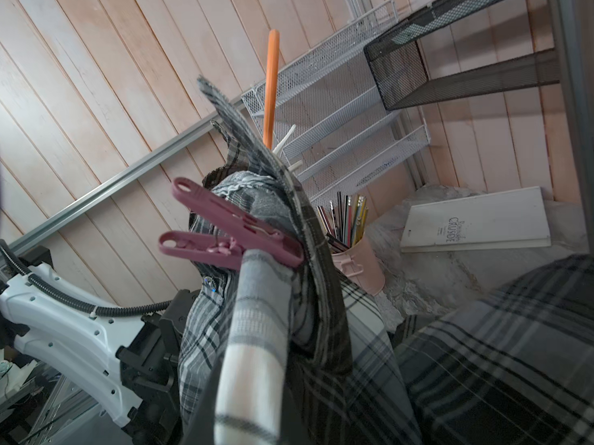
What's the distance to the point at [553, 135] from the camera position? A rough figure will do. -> Roughly 58 cm.
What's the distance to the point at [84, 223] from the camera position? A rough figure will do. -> Roughly 57 cm.
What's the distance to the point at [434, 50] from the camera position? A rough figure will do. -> Roughly 63 cm.
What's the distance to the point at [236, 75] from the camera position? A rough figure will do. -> Roughly 63 cm.
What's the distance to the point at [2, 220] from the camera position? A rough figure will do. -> Roughly 50 cm.
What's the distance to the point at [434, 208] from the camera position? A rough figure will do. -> Roughly 69 cm.
